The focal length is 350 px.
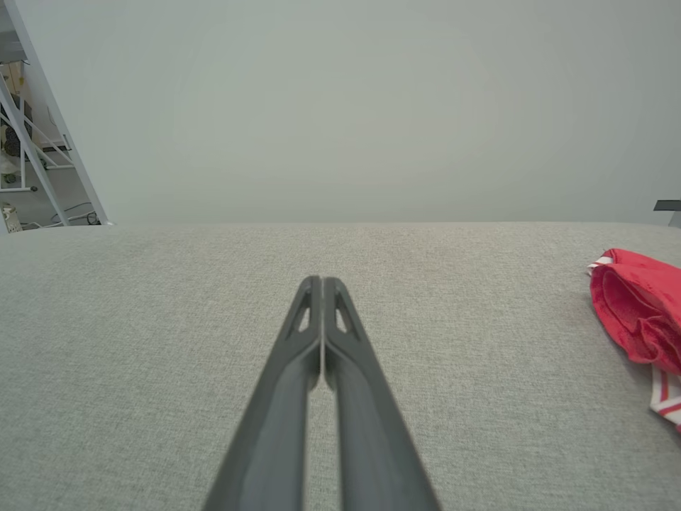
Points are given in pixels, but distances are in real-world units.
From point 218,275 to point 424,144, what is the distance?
0.44 meters

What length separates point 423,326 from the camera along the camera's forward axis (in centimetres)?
27.7

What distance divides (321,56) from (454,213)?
14.38 inches

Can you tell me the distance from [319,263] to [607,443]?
0.25 meters

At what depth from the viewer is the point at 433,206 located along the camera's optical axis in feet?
2.23

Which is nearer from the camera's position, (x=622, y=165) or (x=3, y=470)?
(x=3, y=470)

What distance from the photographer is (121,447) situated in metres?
0.20

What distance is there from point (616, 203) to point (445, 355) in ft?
1.89

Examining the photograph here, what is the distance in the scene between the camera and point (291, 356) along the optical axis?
74 millimetres

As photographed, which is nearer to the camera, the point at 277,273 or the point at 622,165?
the point at 277,273

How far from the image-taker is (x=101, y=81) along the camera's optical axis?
24.86 inches

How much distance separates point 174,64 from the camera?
60.0 centimetres

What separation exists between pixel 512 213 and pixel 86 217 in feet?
5.61

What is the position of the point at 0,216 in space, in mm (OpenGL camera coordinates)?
(-1157, 135, -1057)

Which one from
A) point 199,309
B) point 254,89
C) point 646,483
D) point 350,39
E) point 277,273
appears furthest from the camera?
point 254,89

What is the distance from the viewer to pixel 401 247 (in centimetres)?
39.1

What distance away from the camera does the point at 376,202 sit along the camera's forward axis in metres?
0.69

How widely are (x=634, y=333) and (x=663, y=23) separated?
0.51 m

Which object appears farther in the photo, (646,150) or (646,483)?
(646,150)

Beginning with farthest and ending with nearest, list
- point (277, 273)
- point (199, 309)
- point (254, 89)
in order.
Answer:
1. point (254, 89)
2. point (277, 273)
3. point (199, 309)

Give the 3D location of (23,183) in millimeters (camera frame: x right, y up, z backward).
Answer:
(-2032, 464, -2017)

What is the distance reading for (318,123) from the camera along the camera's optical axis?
0.62 metres

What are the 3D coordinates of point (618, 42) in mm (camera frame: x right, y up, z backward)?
(397, 305, -511)
